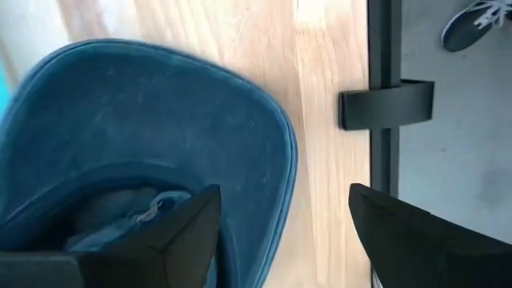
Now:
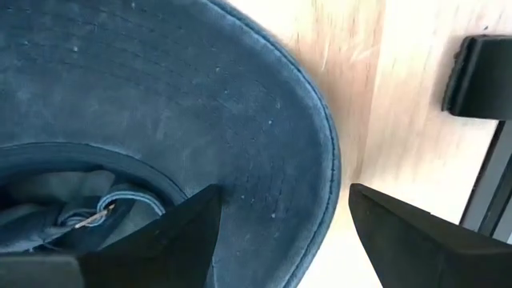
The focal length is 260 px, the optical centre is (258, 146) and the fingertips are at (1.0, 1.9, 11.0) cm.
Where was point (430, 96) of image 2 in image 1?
[332, 122]
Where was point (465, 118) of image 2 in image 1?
[353, 131]
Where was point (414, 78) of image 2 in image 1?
[321, 101]
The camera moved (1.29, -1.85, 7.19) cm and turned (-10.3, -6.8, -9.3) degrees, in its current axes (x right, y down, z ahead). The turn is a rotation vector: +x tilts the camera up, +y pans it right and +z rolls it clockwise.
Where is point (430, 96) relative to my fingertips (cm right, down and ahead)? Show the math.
In image 1: (332, 122)
Lens distortion: small
Without the rotation = (332, 122) rotated by (10.3, 6.8, 9.3) degrees = (377, 88)
Shift in x = 377 − 430 = -53 px
Pixels from centre = 377 − 258 = 119 px
Depth = (focal length × move right − pixels from centre × move ahead) / shift = (260 × 1.29 − 119 × 7.19) / (-53) = (335.4 − 855.61) / (-53) = -520.21 / (-53) = 9.8 cm
Right of the camera = (x − centre x) × depth / focal length = (430 − 258) × 9.8 / 260 = 6.5 cm
Down from the camera = (y − centre y) × depth / focal length = (96 − 146) × 9.8 / 260 = -1.9 cm
Offset = (right, down, depth) − fingertips = (6.5, -1.9, 9.8) − (1.0, 1.9, 11.0) = (5.5, -3.8, -1.2) cm
If I closed now, would that point be between the fingertips? no
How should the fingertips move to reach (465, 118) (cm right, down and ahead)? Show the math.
In image 1: (353, 131)
Lens distortion: small
Without the rotation = (353, 131) rotated by (10.3, 6.8, 9.3) degrees = (398, 101)
Shift in x = 398 − 465 = -67 px
Pixels from centre = 398 − 258 = 140 px
Depth = (focal length × move right − pixels from centre × move ahead) / shift = (260 × 1.29 − 140 × 7.19) / (-67) = (335.4 − 1006.6) / (-67) = -671.2 / (-67) = 10.0 cm
Right of the camera ≈ 8.1 cm
Down from the camera ≈ -1.1 cm
Offset = (right, down, depth) − fingertips = (8.1, -1.1, 10.0) − (1.0, 1.9, 11.0) = (7.1, -3.0, -1.0) cm
If I closed now, would that point be between the fingertips? no
